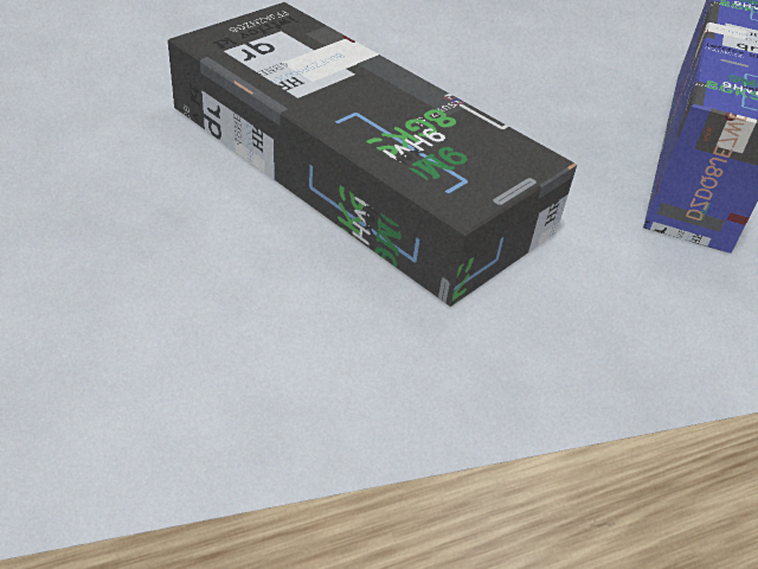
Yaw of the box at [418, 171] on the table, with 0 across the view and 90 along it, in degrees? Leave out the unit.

45

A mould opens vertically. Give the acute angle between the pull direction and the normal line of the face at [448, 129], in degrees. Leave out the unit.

0

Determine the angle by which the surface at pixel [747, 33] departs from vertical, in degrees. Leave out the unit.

90

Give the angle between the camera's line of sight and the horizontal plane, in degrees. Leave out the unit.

43

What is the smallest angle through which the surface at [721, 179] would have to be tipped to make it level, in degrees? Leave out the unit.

90

